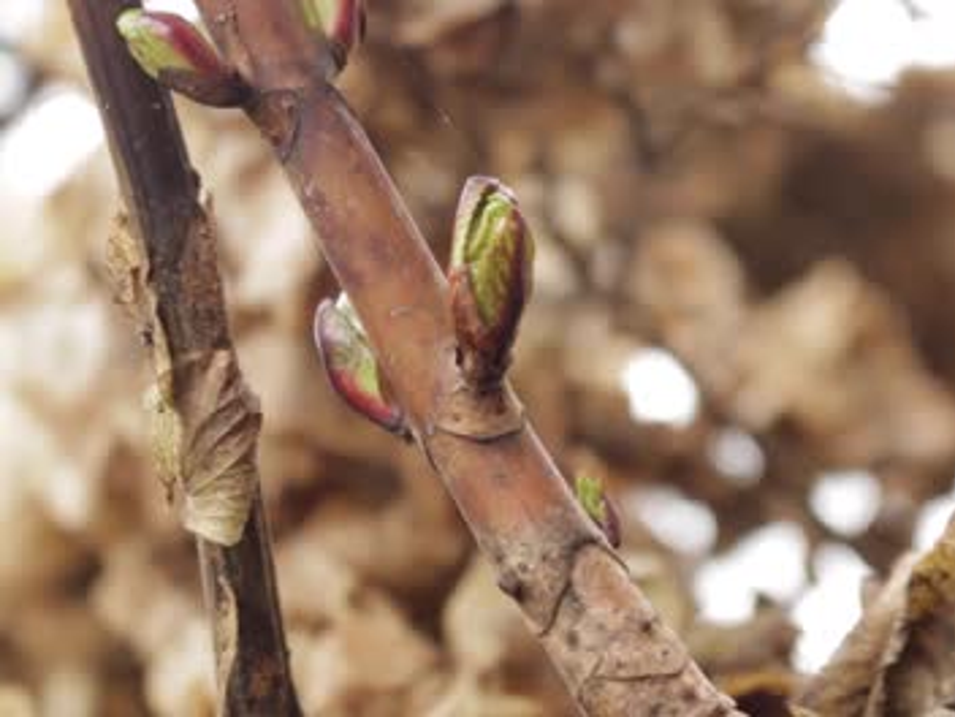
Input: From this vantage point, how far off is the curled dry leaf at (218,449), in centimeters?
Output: 25.1 cm.
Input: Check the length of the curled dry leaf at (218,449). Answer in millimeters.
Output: 15 mm.
